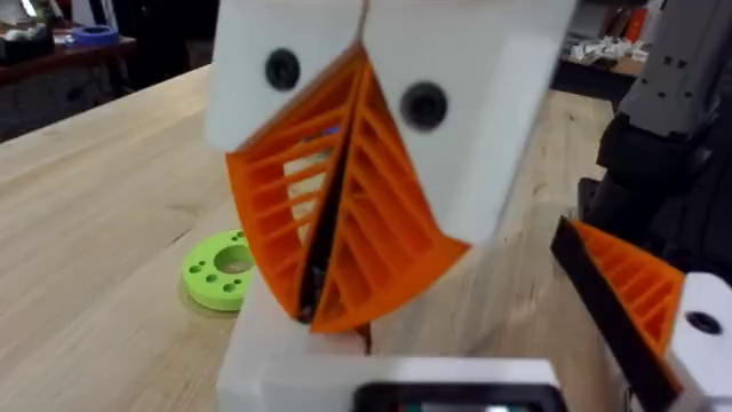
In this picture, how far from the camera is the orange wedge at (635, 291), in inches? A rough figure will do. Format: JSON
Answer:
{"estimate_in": 6}
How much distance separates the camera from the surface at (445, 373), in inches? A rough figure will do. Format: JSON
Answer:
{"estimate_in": 4}
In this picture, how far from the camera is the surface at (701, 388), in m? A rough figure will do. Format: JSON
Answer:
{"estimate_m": 0.12}
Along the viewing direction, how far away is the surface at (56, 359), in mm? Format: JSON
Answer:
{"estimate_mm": 304}
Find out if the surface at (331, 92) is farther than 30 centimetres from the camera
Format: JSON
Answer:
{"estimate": false}
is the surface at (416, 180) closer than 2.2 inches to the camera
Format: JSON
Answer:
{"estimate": false}
